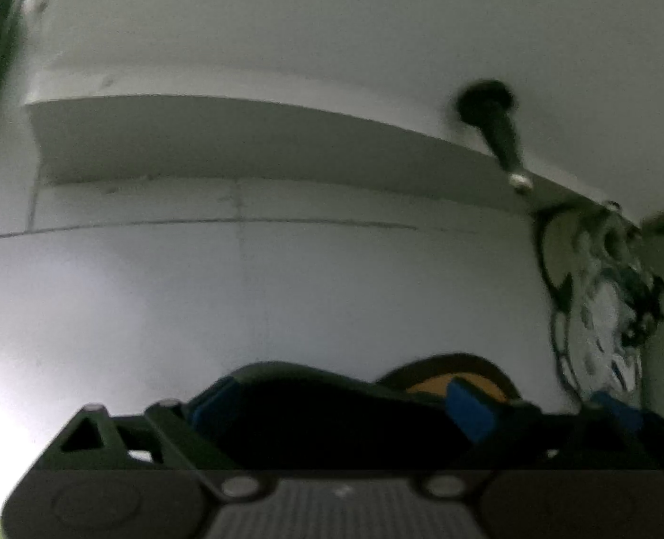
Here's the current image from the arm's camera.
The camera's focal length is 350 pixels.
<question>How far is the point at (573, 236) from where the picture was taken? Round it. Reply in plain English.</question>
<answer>From where the picture was taken, the point at (573, 236) is about 35 centimeters away.</answer>
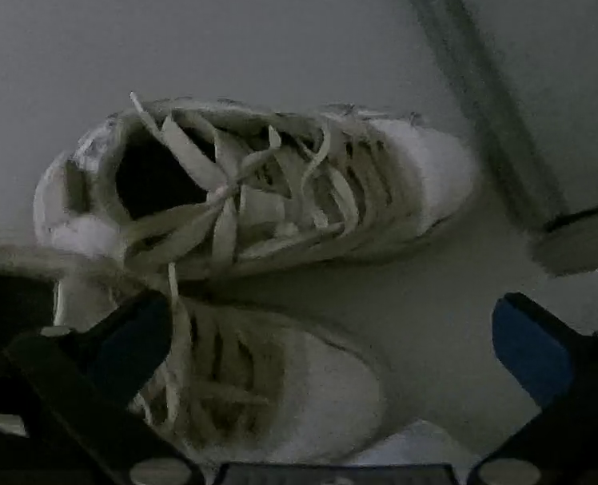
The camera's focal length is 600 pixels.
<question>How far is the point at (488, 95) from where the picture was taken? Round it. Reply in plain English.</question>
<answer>From where the picture was taken, the point at (488, 95) is about 42 centimeters away.</answer>
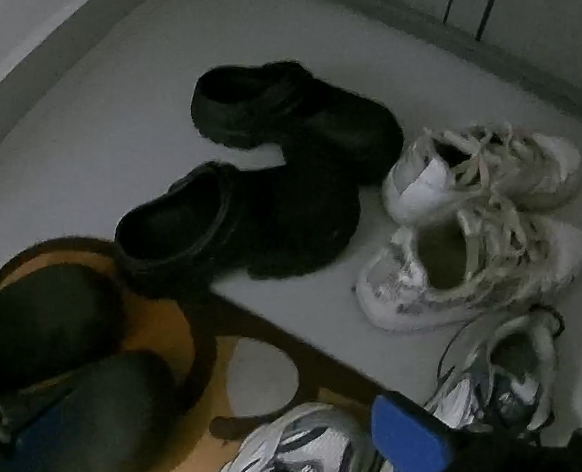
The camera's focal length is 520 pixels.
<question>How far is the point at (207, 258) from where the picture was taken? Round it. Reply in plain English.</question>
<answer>From where the picture was taken, the point at (207, 258) is about 47 centimeters away.</answer>
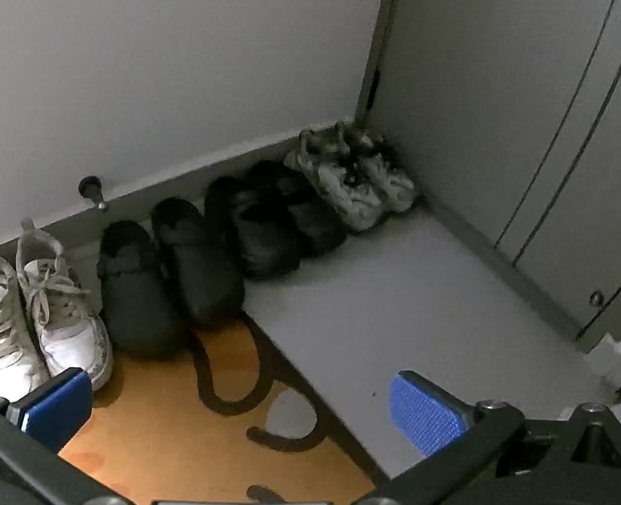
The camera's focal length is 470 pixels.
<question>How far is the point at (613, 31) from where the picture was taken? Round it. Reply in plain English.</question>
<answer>From where the picture was taken, the point at (613, 31) is about 57 centimeters away.</answer>
